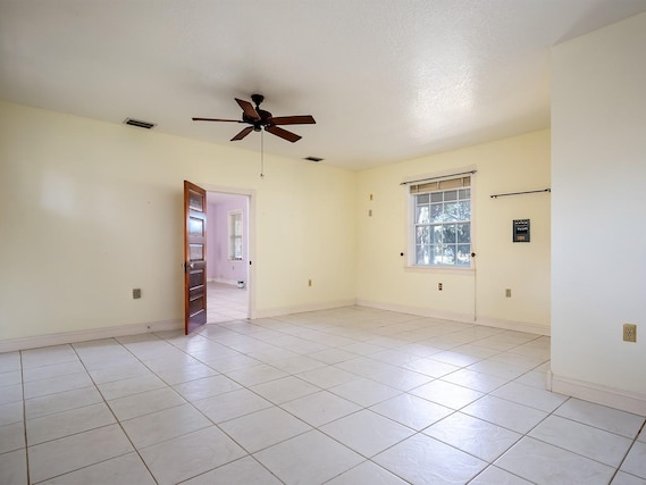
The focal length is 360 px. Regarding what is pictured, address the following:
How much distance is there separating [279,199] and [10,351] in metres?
3.91

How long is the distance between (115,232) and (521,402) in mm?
4759

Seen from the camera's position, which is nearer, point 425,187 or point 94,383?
point 94,383

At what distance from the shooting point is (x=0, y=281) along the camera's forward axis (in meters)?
3.96

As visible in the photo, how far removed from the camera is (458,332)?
476cm

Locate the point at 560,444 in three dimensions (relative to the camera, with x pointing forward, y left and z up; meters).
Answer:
(2.01, -1.36, -1.16)

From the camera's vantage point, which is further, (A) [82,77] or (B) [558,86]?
(A) [82,77]

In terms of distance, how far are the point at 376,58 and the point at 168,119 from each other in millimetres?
2749

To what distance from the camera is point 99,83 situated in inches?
137

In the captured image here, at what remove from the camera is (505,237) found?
4.98 m

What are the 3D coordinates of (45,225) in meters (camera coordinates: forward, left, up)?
(4.19, 3.14, 0.19)

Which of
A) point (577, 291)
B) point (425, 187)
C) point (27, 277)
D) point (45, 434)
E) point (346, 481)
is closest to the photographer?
point (346, 481)

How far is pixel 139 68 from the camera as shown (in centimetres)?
319

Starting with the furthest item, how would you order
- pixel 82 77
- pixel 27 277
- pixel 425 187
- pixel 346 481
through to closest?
1. pixel 425 187
2. pixel 27 277
3. pixel 82 77
4. pixel 346 481

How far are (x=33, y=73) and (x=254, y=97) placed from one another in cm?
193

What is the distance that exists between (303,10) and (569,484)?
3060 millimetres

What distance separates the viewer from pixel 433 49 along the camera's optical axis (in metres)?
2.78

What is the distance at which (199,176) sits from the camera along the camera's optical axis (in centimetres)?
532

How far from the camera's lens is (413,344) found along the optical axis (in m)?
4.14

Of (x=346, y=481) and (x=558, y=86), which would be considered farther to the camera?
(x=558, y=86)

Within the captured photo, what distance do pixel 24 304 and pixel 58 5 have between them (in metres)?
3.22

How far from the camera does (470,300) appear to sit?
5327 millimetres

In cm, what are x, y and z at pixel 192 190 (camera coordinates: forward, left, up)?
(487, 174, 70)
